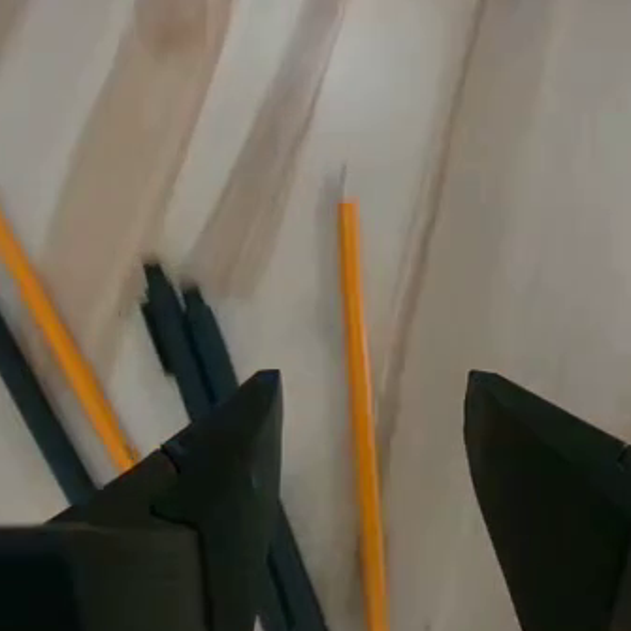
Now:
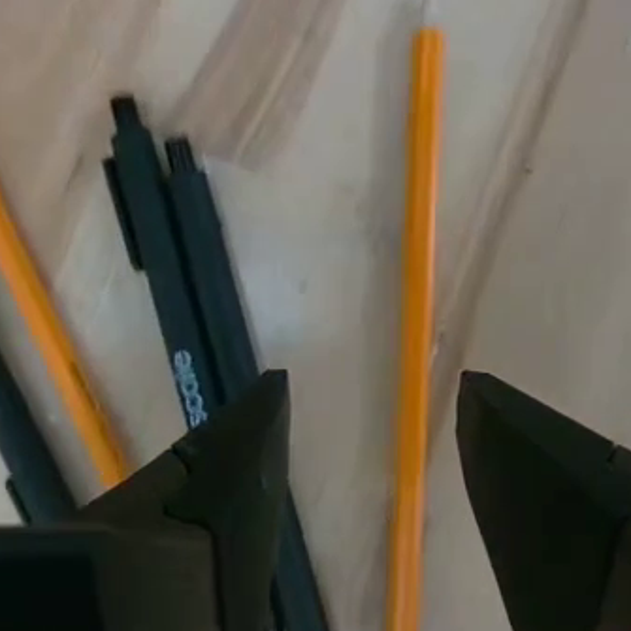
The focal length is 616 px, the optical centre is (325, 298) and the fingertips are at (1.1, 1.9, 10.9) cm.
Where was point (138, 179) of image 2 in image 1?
[165, 315]
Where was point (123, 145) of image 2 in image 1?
[154, 295]
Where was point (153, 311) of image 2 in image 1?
[180, 405]
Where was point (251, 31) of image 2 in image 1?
[231, 213]
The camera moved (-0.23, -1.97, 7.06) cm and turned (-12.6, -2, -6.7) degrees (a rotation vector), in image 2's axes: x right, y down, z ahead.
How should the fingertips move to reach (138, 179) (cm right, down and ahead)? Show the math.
In image 1: (165, 315)
Lens distortion: small
With the camera's turn undone = (165, 315) rotated by (12.6, 2, 6.7) degrees = (192, 161)
Shift in x = 192 - 138 = 54 px
Pixels from centre = 192 - 325 = -133 px
Depth = (focal length * move right - pixels from centre * move ahead) / shift = (616 * (-0.23) - (-133) * 7.06) / 54 = (-141.68 - (-938.98)) / 54 = 797.3 / 54 = 14.8 cm
Right of the camera = (x - centre x) * depth / focal length = (138 - 325) * 14.8 / 616 = -4.5 cm
Down from the camera = (y - centre y) * depth / focal length = (179 - 298) * 14.8 / 616 = -2.9 cm
Offset = (right, down, depth) - fingertips = (-4.5, -2.9, 14.8) - (1.1, 1.9, 10.9) = (-5.6, -4.8, 3.9) cm
Between the fingers? no
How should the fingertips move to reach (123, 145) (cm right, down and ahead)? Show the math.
In image 1: (154, 295)
Lens distortion: small
With the camera's turn undone = (154, 295) rotated by (12.6, 2, 6.7) degrees = (182, 139)
Shift in x = 182 - 123 = 59 px
Pixels from centre = 182 - 325 = -143 px
Depth = (focal length * move right - pixels from centre * move ahead) / shift = (616 * (-0.23) - (-143) * 7.06) / 59 = (-141.68 - (-1009.58)) / 59 = 867.9 / 59 = 14.7 cm
Right of the camera = (x - centre x) * depth / focal length = (123 - 325) * 14.7 / 616 = -4.8 cm
Down from the camera = (y - centre y) * depth / focal length = (145 - 298) * 14.7 / 616 = -3.7 cm
Offset = (right, down, depth) - fingertips = (-4.8, -3.7, 14.7) - (1.1, 1.9, 10.9) = (-5.9, -5.6, 3.8) cm
Between the fingers? no
